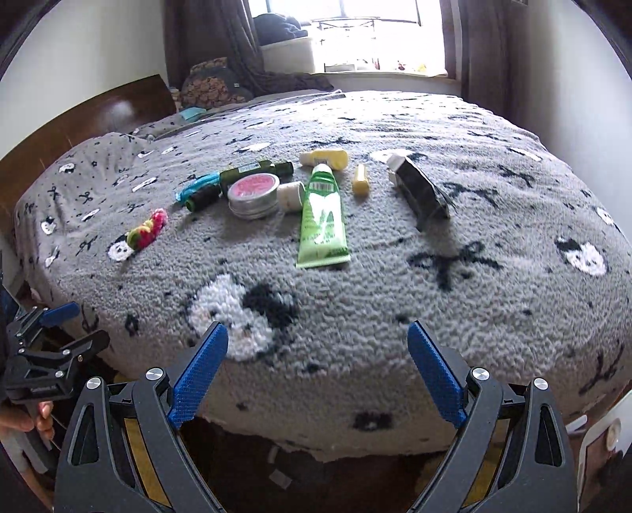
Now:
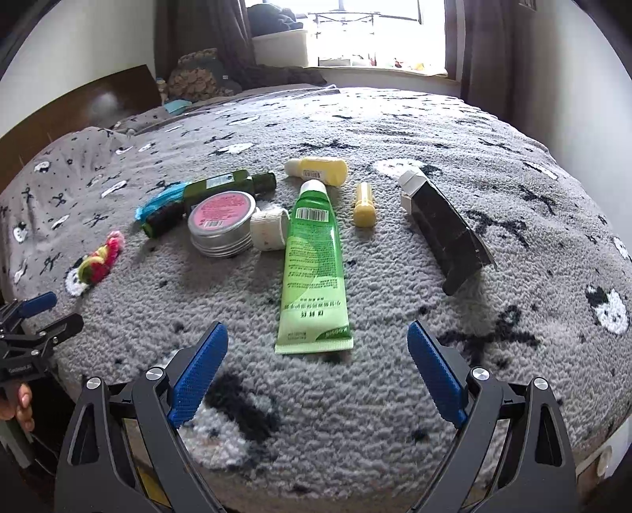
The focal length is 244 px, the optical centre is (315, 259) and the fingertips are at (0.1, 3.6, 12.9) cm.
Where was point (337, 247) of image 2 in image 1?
[339, 206]
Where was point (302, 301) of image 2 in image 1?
[315, 235]
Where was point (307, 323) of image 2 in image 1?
[318, 247]
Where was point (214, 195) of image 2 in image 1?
[246, 176]
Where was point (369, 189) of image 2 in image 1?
[365, 170]
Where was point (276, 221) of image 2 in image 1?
[295, 189]
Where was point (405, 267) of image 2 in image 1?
[389, 217]
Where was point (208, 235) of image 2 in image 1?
[244, 201]
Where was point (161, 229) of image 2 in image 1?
[201, 205]
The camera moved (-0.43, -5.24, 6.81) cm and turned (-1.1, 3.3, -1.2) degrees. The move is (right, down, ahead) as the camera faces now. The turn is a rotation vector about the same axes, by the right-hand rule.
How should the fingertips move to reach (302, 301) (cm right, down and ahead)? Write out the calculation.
Match in image 1: (315, 235)
Lens distortion: small
Corrected for the turn = (315, 235) rotated by (1.1, -3.3, 1.2) degrees = (301, 230)
Parallax in y = 230 − 301 = -71 px
Pixels from centre = 230 − 259 = -29 px
Depth = (focal length × move down − pixels from centre × move ahead) ÷ parallax = (244 × (-5.24) − (-29) × 6.81) ÷ (-71) = (-1278.56 − (-197.49)) ÷ (-71) = -1081.07 ÷ (-71) = 15.2 cm
Right of the camera = (x − centre x) × depth ÷ focal length = (302 − 315) × 15.2 ÷ 244 = -0.8 cm
Down from the camera = (y − centre y) × depth ÷ focal length = (301 − 259) × 15.2 ÷ 244 = 2.6 cm
From the fingertips = (right, down, depth) − fingertips = (-0.8, 2.6, 15.2) − (0.1, 3.6, 12.9) = (-0.9, -1.0, 2.3) cm
Would the fingertips close on that exact spot? no
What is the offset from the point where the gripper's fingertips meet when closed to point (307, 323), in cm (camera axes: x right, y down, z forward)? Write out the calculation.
Match in image 1: (318, 247)
Lens distortion: small
Corrected for the turn = (318, 247) rotated by (1.1, -3.3, 1.2) degrees = (304, 242)
Parallax in y = 242 − 323 = -81 px
Pixels from centre = 242 − 259 = -17 px
Depth = (focal length × move down − pixels from centre × move ahead) ÷ parallax = (244 × (-5.24) − (-17) × 6.81) ÷ (-81) = (-1278.56 − (-115.77)) ÷ (-81) = -1162.79 ÷ (-81) = 14.4 cm
Right of the camera = (x − centre x) × depth ÷ focal length = (307 − 315) × 14.4 ÷ 244 = -0.5 cm
Down from the camera = (y − centre y) × depth ÷ focal length = (323 − 259) × 14.4 ÷ 244 = 3.8 cm
From the fingertips = (right, down, depth) − fingertips = (-0.5, 3.8, 14.4) − (0.1, 3.6, 12.9) = (-0.6, 0.2, 1.5) cm
Would the fingertips close on that exact spot? maybe
